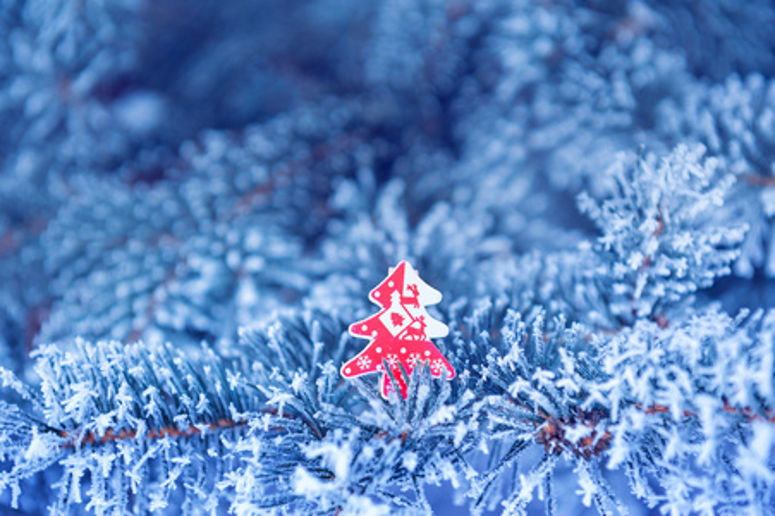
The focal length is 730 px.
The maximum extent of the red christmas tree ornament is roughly 42 mm.
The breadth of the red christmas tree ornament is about 30 mm.
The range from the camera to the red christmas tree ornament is 236 mm.
